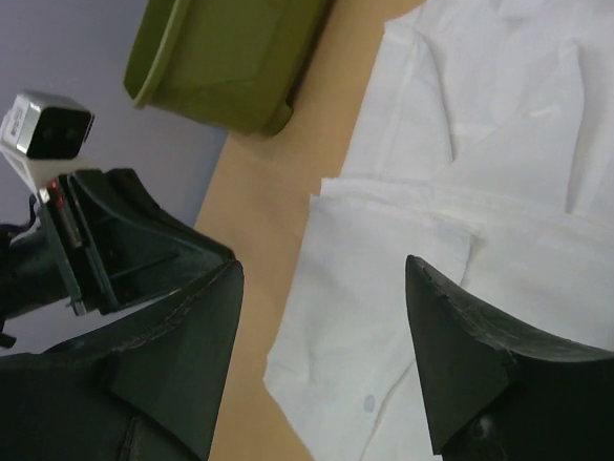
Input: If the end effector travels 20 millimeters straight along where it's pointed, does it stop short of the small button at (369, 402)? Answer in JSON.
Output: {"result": false}
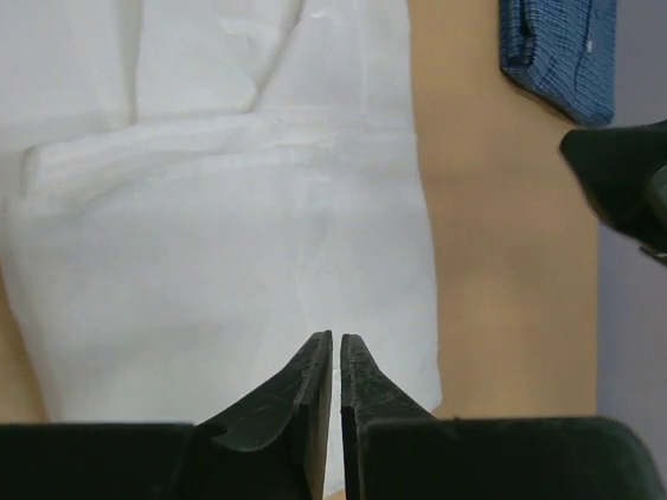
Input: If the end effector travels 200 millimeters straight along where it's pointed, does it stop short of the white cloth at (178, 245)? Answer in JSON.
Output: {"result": false}
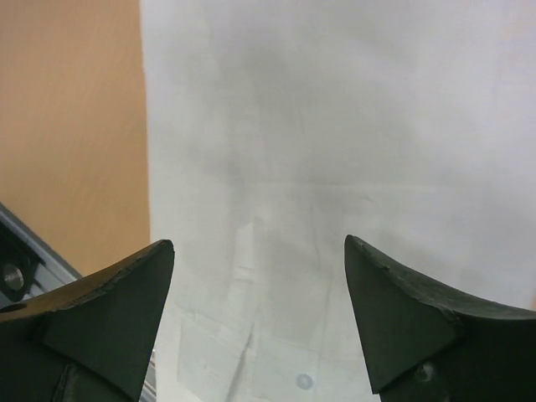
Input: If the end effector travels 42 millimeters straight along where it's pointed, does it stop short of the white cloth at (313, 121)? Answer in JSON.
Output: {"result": true}
